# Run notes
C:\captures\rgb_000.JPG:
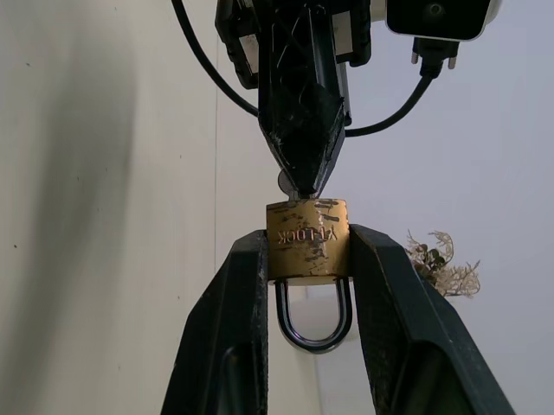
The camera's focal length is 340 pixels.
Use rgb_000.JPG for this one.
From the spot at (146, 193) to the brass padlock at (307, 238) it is 17.4 centimeters.
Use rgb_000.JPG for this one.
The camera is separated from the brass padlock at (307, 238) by 9.5 centimeters.
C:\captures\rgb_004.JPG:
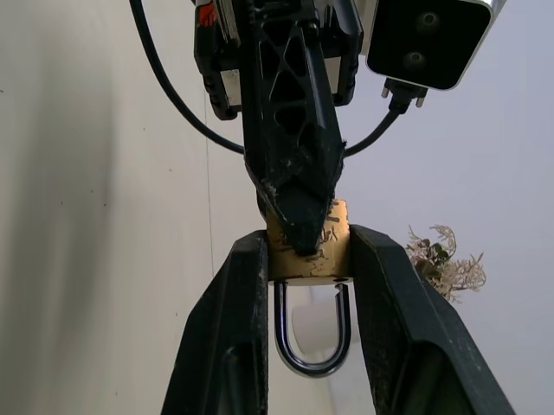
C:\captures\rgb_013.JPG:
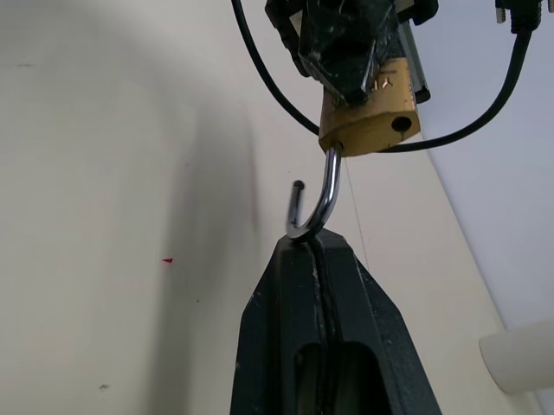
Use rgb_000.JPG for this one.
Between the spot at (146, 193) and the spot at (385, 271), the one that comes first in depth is the spot at (385, 271).
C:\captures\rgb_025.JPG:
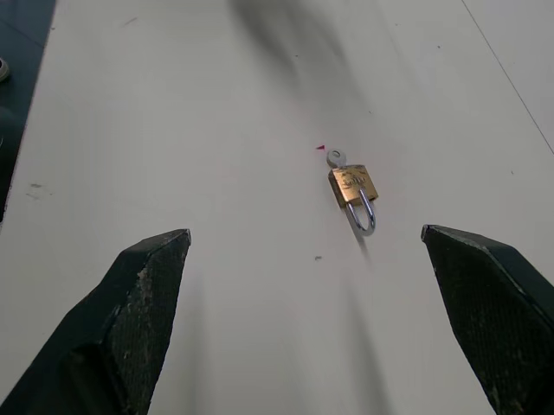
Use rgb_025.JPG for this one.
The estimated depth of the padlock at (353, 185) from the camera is 20.3 centimeters.
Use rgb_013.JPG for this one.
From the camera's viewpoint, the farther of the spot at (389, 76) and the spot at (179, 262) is the spot at (179, 262).
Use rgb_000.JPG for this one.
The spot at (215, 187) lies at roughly 35.0 centimeters from the camera.
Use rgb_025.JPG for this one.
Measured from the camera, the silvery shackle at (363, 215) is 20.6 centimeters away.
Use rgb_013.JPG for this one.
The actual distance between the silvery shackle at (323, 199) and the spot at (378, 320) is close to 3.1 centimeters.
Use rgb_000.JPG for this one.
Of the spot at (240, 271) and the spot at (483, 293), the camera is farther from the spot at (483, 293).
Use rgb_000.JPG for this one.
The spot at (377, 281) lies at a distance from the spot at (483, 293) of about 62.9 centimeters.
